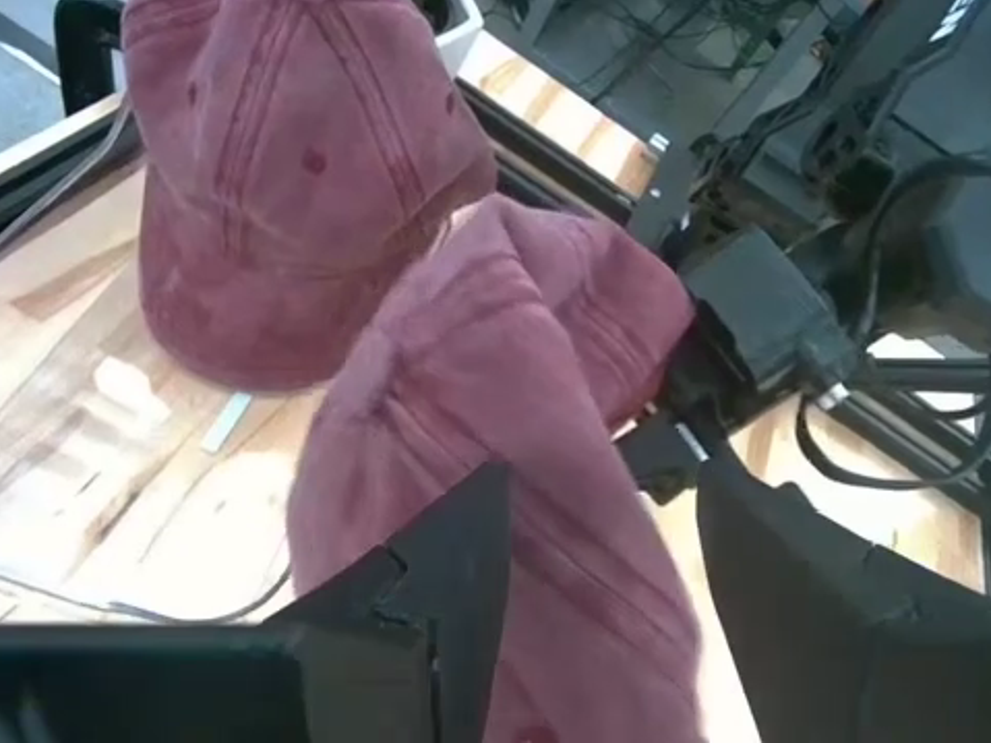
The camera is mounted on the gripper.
Q1. What is the lateral distance, with direction, from the gripper tips to the maroon cloth seen at (518, 338) in centimeters?
A1. left 1.5

Q2. Is the hat seen at (317, 141) left or right of the robot hand?
A2. left

Q3. What depth would a depth sensor at the camera report for the maroon cloth seen at (518, 338) in centimeters? Leave out the unit.
A3. 11.2

Q4. The maroon cloth seen at (518, 338): how far above or below the gripper axis, as the wrist camera sees it in centimeters?
A4. up 2.3

Q5. What's the camera depth reading for the hat seen at (317, 141) in centimeters? Leave out the unit.
A5. 27.5

